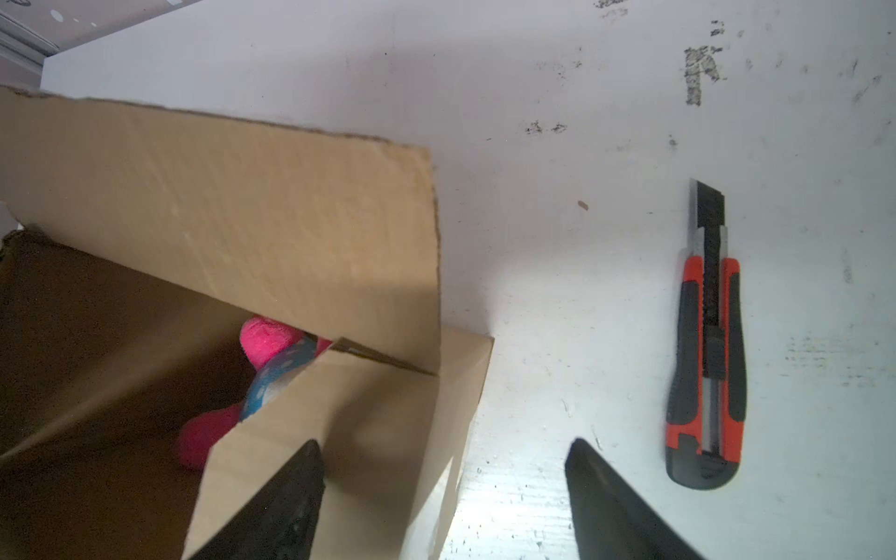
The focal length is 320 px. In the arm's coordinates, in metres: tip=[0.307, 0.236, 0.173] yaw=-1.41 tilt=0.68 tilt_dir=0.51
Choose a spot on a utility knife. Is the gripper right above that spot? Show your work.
Utility knife: pixel (705, 339)
Spot straight below the gripper: (498, 378)
Gap right in the picture ≈ 0.137 m
Gap up in the picture ≈ 0.028 m
Picture right, in the arm's axes = (cos(yaw), sin(yaw)) = (cos(-1.41), sin(-1.41)) = (0.160, -0.987)
Picture up, in the arm's axes = (-sin(yaw), cos(yaw)) = (0.987, 0.160)
Move = gap right × picture right + gap up × picture up = 0.137 × (0.160, -0.987) + 0.028 × (0.987, 0.160) = (0.050, -0.131) m
Target = tip + move = (0.307, 0.236) + (0.050, -0.131) = (0.357, 0.105) m
Distance to move = √(0.050² + (-0.131)²) = 0.140 m
Lined up (within 0.02 m)? 0.140 ≥ 0.02, so no
